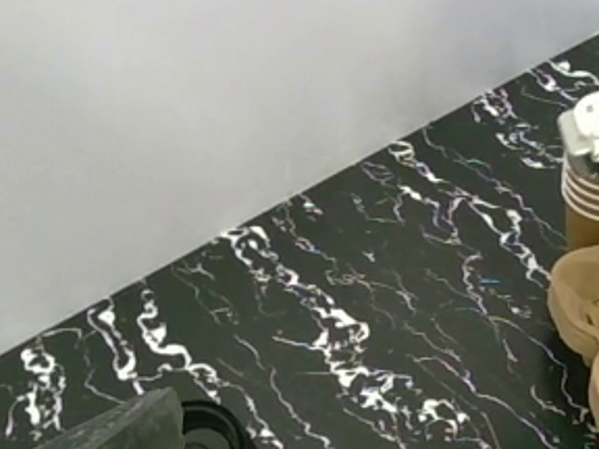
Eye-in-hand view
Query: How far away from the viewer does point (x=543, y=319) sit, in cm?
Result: ~74.3 cm
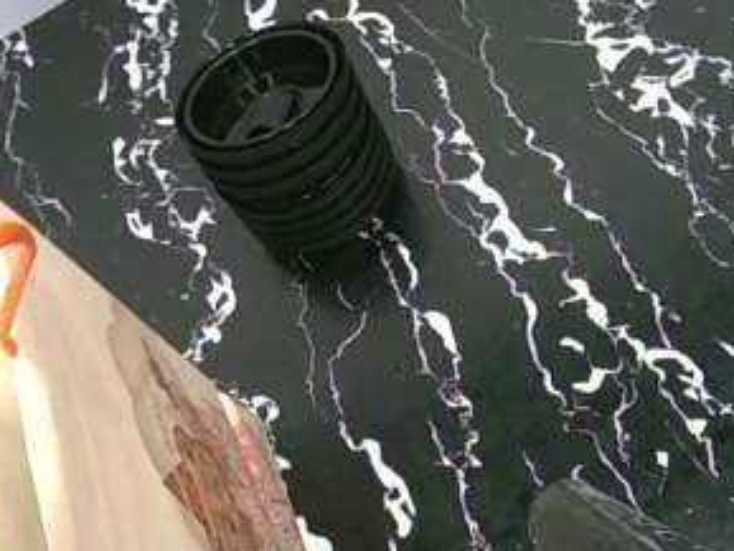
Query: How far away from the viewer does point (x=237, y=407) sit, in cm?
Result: ~47.3 cm
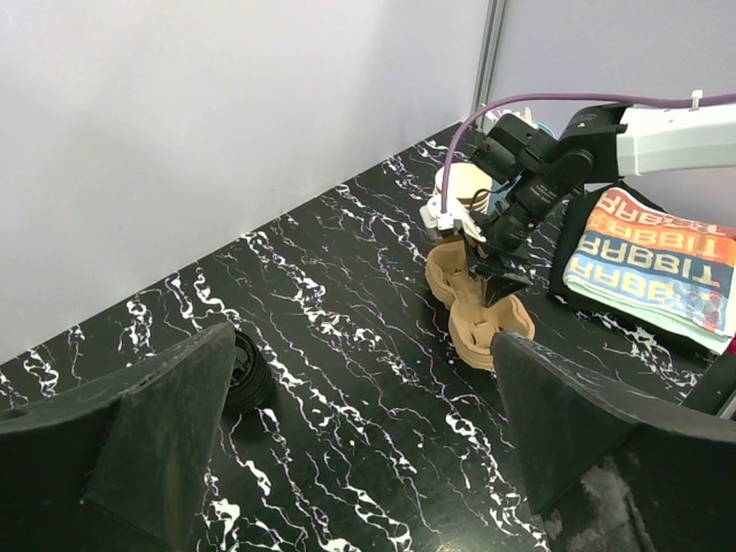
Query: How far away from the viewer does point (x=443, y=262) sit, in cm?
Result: ~73.0 cm
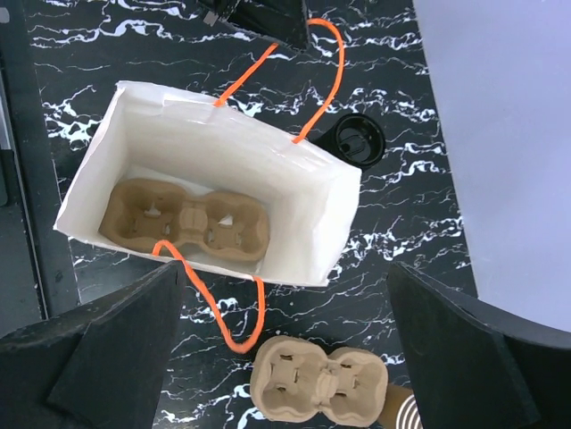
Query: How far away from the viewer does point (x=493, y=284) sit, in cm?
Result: ~69.2 cm
